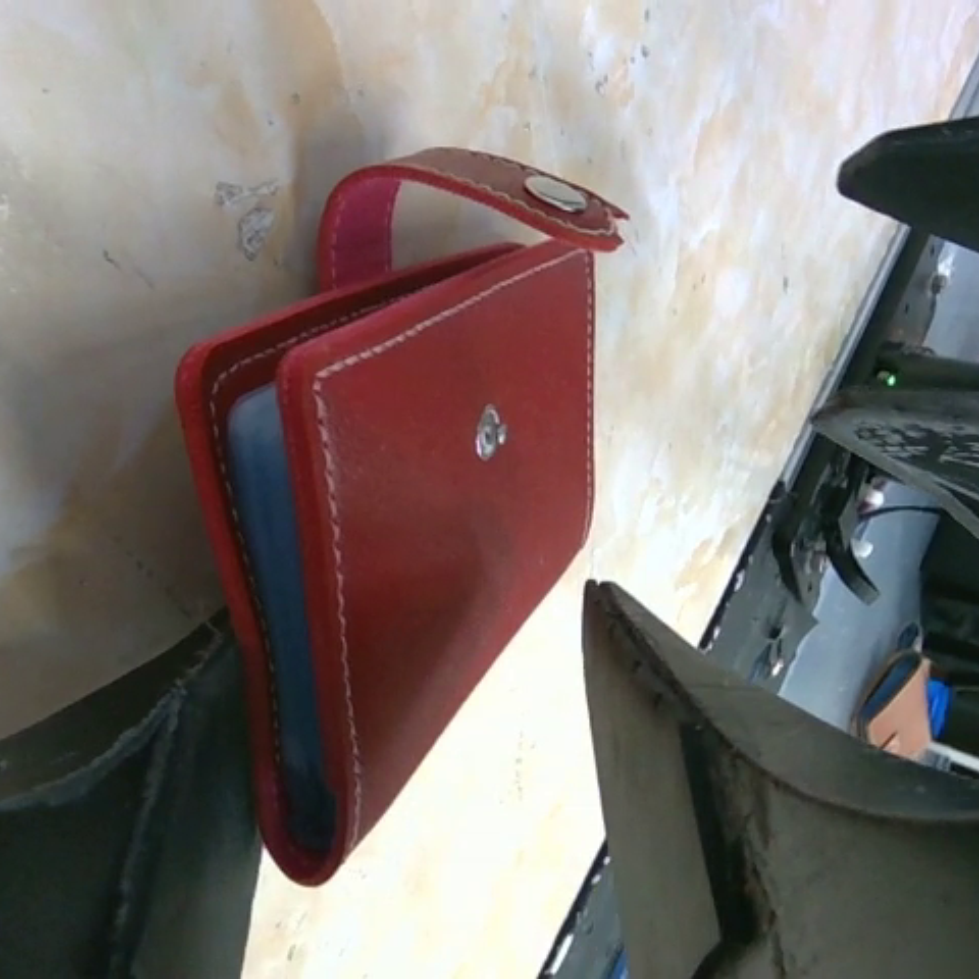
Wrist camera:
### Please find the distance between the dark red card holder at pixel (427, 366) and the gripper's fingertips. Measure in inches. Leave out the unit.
1.9

